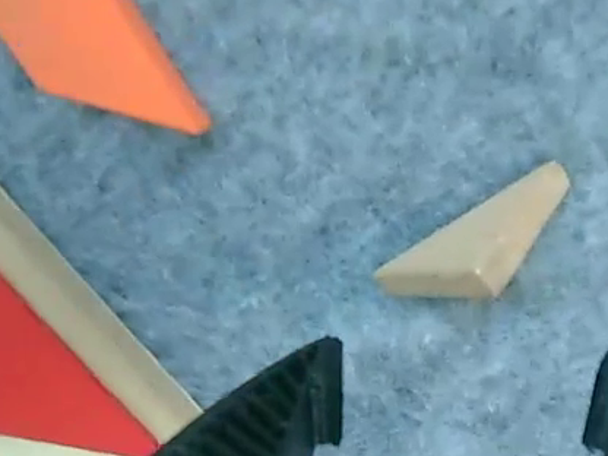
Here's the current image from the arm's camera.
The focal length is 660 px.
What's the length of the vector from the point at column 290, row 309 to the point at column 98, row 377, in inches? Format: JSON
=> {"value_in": 1.9}
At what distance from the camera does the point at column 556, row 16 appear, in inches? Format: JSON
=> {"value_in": 5.1}
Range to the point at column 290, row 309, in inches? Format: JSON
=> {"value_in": 6.4}
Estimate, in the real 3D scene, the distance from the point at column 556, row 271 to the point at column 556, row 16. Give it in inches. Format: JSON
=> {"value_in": 2.2}
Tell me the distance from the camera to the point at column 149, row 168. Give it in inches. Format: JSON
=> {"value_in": 6.1}
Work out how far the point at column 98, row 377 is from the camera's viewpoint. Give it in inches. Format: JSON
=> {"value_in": 6.6}
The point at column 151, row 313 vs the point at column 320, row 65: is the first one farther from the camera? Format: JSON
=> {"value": true}
